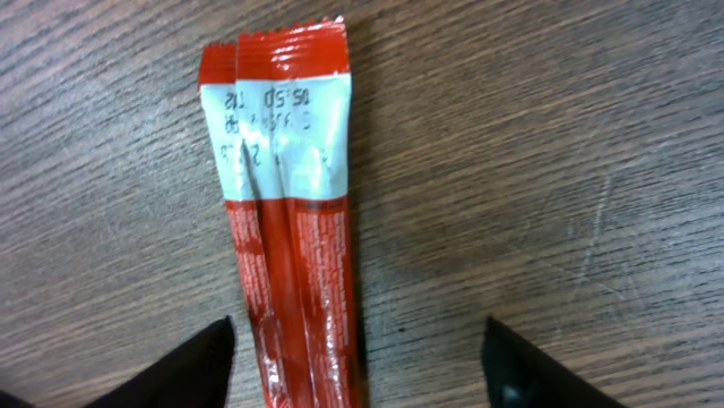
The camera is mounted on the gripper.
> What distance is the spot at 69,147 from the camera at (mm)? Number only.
96
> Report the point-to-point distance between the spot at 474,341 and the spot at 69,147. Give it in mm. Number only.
119
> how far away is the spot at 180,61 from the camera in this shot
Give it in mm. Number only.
86
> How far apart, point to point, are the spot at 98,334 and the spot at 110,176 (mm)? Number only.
54
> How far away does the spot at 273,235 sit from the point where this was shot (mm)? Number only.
84
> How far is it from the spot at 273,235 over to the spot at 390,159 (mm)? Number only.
32
